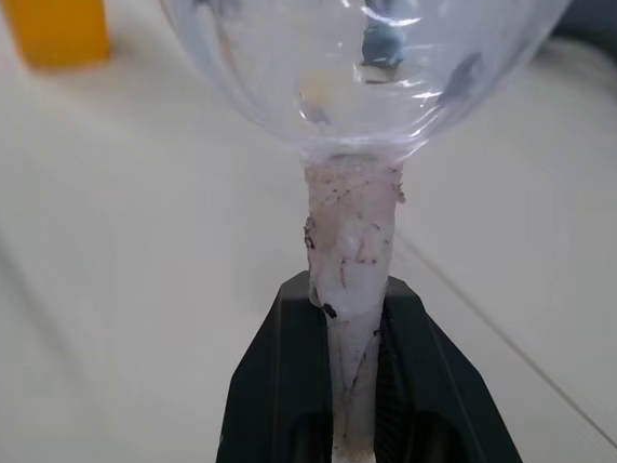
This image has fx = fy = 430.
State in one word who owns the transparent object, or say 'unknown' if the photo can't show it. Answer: Unknown
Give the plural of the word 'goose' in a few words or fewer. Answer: geese
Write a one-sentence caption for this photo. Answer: A black gripper holds a clear, rounded object by its grubby whitish stem above a pale surface.
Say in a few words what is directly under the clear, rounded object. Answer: a whitish, dirt-specked stem
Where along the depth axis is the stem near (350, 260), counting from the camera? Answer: 7.1cm.
